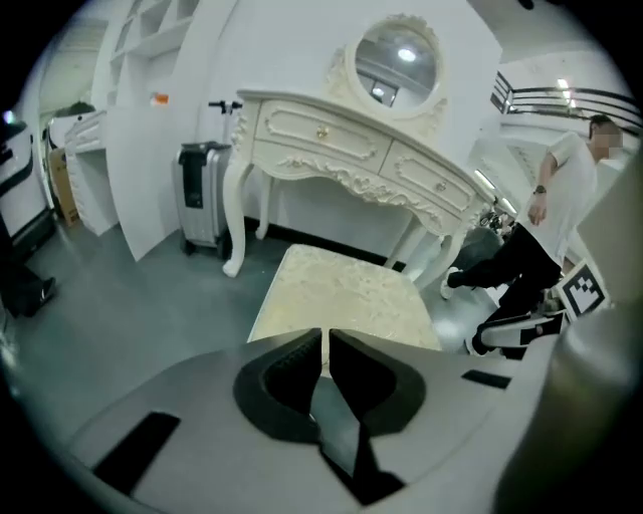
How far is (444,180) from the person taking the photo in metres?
0.39

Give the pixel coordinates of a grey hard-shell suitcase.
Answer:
(201, 196)

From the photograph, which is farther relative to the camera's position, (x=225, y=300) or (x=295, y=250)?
(x=225, y=300)

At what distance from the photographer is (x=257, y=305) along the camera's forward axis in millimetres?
680

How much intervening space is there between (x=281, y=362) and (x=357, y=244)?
1.12 metres

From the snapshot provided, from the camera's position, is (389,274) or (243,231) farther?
(243,231)

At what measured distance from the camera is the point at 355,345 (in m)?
0.08

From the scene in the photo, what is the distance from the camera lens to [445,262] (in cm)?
55.9

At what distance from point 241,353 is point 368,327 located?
0.27m

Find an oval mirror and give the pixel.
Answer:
(399, 61)

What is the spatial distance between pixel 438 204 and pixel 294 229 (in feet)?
2.83

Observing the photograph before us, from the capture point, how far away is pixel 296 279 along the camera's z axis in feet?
1.03

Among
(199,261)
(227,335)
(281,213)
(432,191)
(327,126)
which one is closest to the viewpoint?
(327,126)

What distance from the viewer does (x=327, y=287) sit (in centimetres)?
31.8

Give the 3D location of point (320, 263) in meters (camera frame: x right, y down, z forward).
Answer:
(-0.005, 0.021, 0.363)

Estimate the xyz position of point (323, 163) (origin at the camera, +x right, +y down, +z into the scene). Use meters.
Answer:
(0.000, -0.257, 0.387)

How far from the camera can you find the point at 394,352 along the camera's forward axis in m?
0.07

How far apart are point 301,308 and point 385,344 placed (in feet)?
0.71

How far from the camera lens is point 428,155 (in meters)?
0.34
